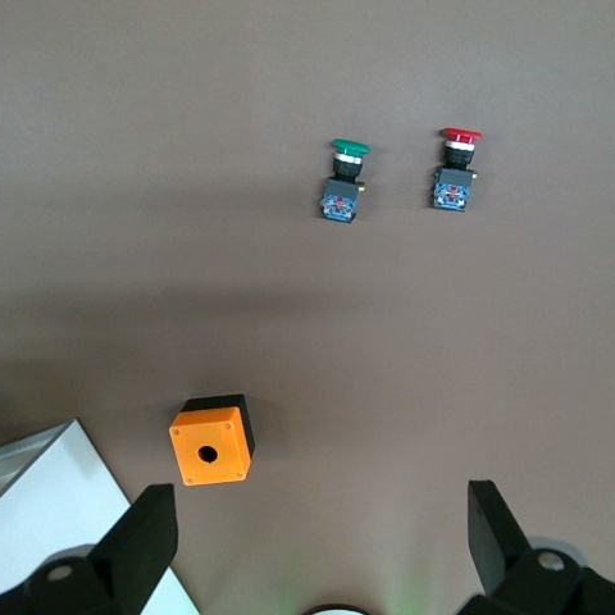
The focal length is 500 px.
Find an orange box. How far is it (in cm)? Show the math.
Position in the image: (212, 432)
Opposite edges: (208, 397), (216, 482)
Size in pixels = √((216 - 208)² + (482 - 397)²) = 85 px
Physical size ≈ 9.8 cm
Depth = focal length · physical size / size in pixels = 500 · 9.8 / 85 = 57.6 cm
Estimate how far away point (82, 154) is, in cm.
51.2
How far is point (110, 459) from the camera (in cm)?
62.6
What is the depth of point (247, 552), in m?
0.674
